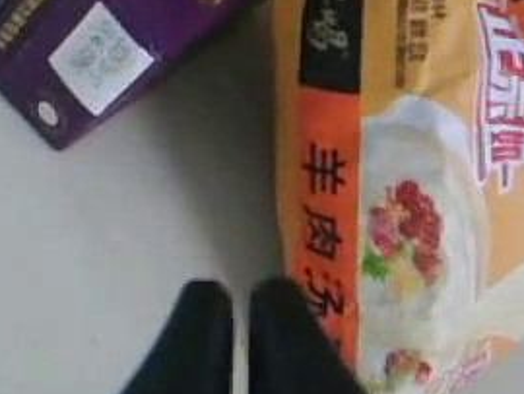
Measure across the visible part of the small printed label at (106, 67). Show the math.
Actual size ≈ 1.6 cm
Edge pixels: (72, 33), (127, 88)
Apparent size = √((127 − 72)² + (88 − 33)²) = 78 px
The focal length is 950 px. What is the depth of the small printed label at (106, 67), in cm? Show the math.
Depth = focal length × actual size / apparent size = 950 × 1.6 / 78 = 19.5 cm
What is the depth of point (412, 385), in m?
0.208
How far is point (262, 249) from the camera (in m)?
0.240
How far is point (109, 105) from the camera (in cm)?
20.4
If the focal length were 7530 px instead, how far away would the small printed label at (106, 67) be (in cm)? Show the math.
Depth = focal length × actual size / apparent size = 7530 × 1.6 / 78 = 154.5 cm
